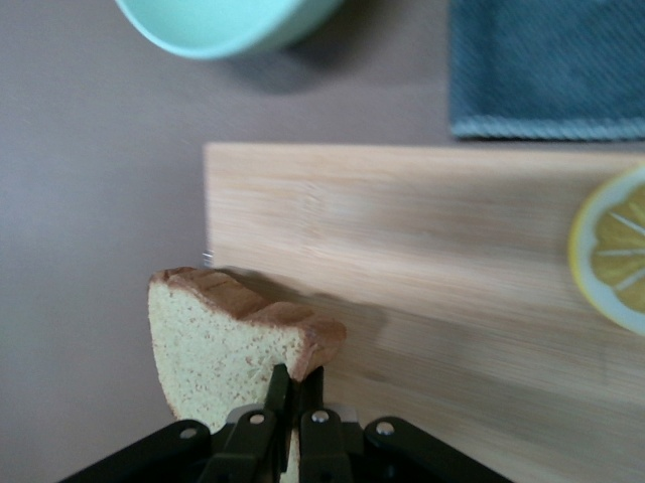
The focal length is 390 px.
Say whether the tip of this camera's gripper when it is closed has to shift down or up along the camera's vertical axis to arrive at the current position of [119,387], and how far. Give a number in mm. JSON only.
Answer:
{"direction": "down", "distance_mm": 64}

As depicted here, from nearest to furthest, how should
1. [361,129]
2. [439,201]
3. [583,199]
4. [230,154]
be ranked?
[583,199] < [439,201] < [361,129] < [230,154]

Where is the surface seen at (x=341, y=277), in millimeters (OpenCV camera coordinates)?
(8, 16, 186)

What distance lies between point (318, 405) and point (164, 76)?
0.692 feet

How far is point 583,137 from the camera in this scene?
0.133 m

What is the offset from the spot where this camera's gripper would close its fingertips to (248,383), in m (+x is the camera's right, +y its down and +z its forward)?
(-0.022, 0.000, 0.001)

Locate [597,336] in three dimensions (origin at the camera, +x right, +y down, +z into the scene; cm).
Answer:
(9.6, 3.3, 13.7)

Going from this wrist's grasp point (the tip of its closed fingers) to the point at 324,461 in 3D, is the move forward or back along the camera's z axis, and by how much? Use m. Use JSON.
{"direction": "back", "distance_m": 0.074}

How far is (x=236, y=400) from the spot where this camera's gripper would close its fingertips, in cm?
3.1

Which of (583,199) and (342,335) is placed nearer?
(583,199)

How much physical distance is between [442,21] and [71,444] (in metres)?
0.496

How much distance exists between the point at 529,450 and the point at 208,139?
22.1cm

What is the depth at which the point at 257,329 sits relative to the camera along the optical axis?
0.158 meters

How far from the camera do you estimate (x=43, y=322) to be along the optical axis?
1.250ft

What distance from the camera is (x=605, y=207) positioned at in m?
0.126

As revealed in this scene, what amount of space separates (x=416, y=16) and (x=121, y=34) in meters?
0.194

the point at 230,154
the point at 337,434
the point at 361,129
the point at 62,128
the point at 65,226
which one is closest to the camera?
the point at 337,434

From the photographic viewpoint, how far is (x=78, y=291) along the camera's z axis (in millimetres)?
335

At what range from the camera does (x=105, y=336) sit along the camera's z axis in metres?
0.326

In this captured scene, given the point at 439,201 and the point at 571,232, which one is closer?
the point at 571,232

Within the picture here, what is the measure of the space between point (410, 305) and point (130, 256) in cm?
21.6

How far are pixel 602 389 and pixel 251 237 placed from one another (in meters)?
0.166

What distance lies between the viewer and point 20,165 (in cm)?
34.5

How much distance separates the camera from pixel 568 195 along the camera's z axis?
13.3 cm

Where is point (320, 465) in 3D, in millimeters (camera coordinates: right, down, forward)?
(-1, 51, 88)

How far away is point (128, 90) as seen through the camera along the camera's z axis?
0.254 meters

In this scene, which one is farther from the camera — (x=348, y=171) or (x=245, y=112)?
(x=245, y=112)
